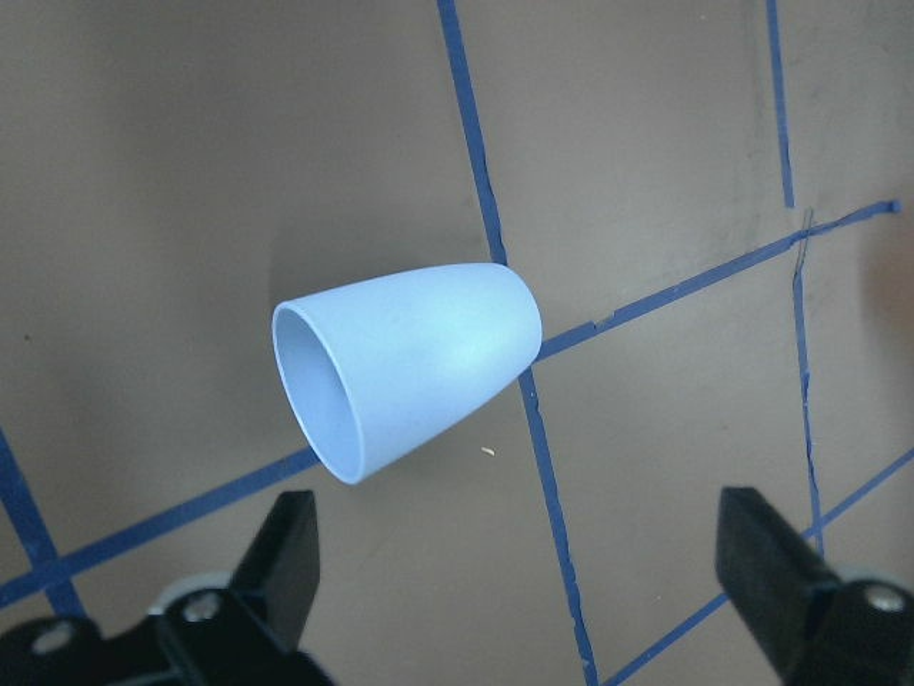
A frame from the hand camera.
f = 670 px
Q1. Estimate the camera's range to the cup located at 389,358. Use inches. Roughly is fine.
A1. Depth: 10 in.

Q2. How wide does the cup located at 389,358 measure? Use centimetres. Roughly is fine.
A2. About 7 cm.

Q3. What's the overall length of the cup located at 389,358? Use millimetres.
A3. It measures roughly 117 mm.

